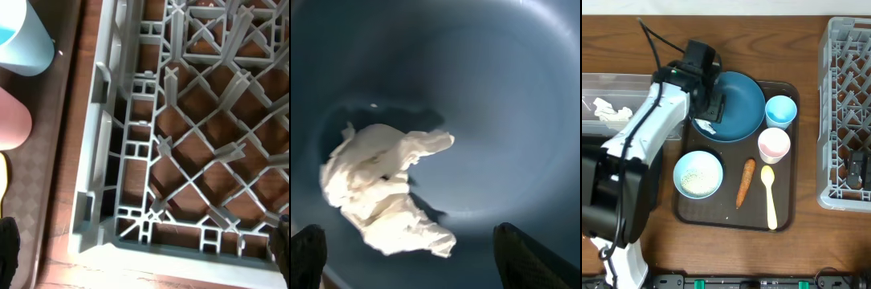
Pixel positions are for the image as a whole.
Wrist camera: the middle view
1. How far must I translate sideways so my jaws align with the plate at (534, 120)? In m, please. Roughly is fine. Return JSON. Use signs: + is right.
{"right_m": 0.08}
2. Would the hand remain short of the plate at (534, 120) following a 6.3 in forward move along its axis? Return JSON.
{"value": false}
